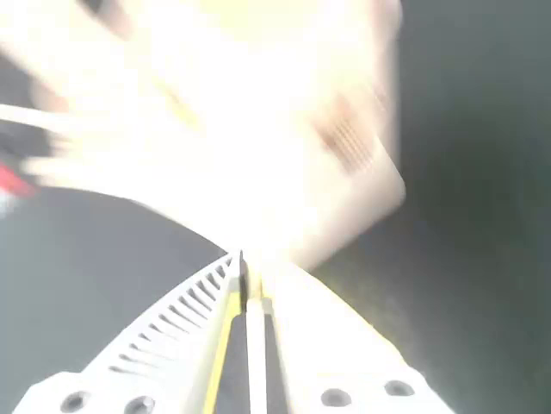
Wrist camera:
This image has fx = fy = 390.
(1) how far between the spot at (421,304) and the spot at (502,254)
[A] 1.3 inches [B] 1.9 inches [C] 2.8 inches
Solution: C
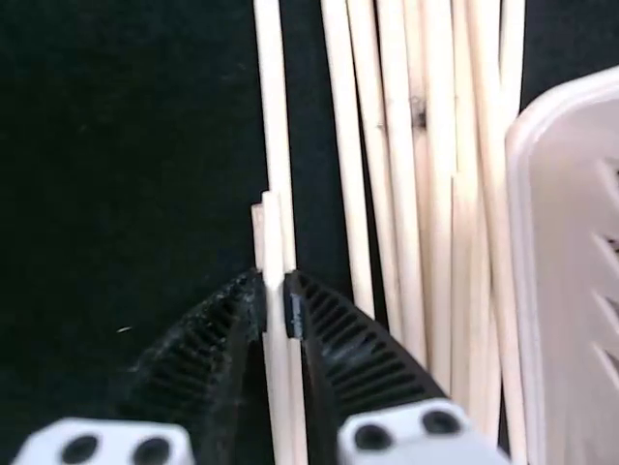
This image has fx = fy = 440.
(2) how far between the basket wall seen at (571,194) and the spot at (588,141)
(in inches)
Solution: 0.5 inches.
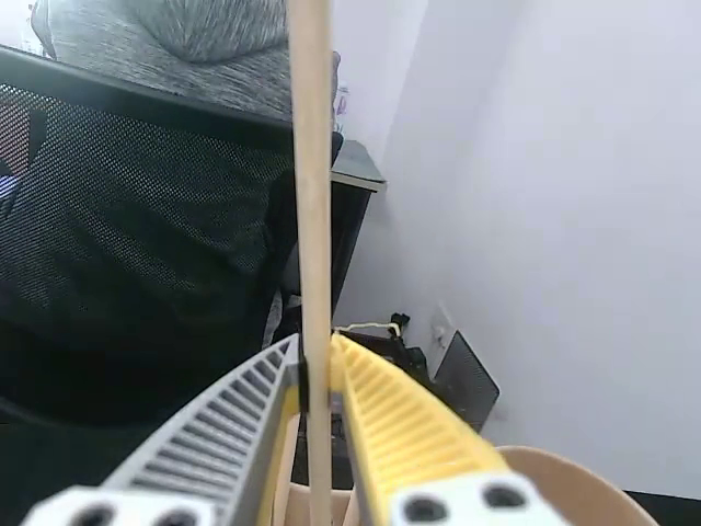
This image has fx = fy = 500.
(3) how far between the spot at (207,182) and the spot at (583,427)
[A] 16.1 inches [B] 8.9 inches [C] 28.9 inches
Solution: C
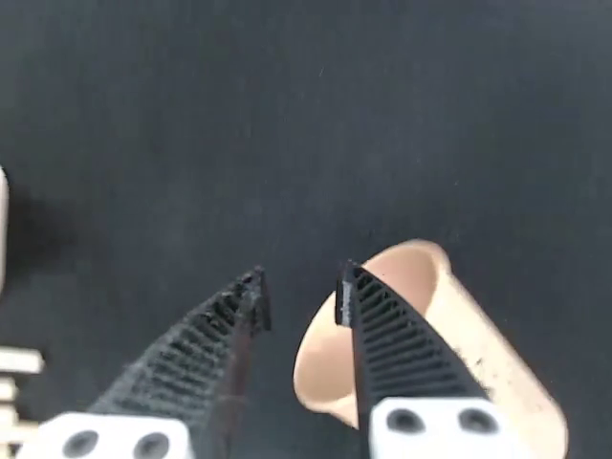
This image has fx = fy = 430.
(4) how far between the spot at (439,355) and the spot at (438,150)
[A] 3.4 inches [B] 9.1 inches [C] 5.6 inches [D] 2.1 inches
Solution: C
